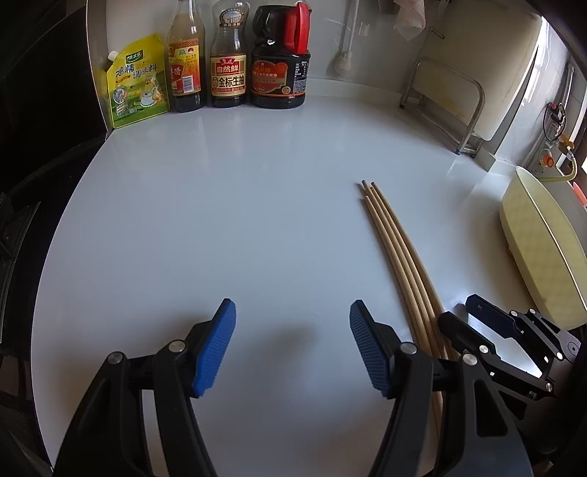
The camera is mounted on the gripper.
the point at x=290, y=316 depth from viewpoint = 141 mm.
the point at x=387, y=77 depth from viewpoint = 390 mm.
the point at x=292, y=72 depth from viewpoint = 278 mm.
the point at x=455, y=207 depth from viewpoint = 231 mm.
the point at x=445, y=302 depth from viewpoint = 155 mm.
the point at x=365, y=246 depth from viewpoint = 180 mm.
